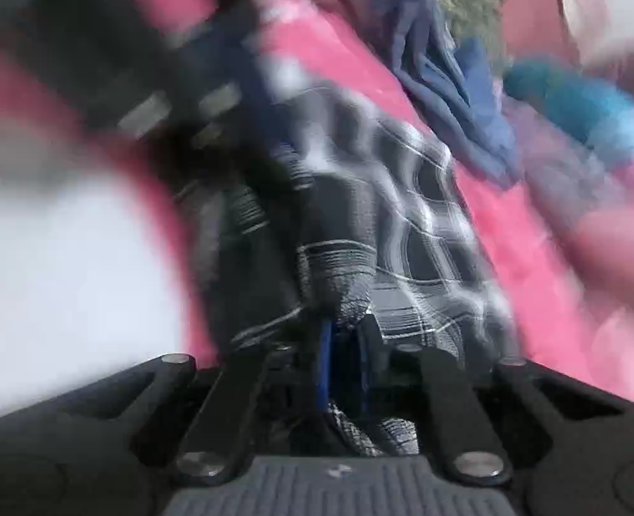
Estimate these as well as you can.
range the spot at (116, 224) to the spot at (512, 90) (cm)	100.2
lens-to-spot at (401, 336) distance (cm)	20.9
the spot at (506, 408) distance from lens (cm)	7.9
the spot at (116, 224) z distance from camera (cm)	14.6
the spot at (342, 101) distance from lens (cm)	27.3
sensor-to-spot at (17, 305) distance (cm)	10.9
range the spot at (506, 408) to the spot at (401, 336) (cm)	13.0
